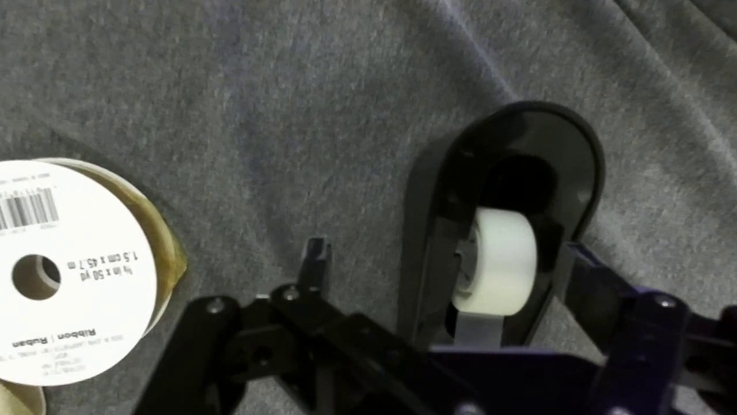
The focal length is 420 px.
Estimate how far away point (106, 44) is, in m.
0.197
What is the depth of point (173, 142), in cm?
20.7
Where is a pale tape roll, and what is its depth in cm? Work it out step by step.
Position in the image: (495, 295)
Endpoints: (486, 314), (514, 212)
Size in the image = sqrt((514 - 486)^2 + (314 - 212)^2) = 106 px
Physical size: about 4.0 cm
Depth = focal length * physical size / size in the image = 420 * 4.0 / 106 = 15.8 cm
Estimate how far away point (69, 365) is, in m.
0.192
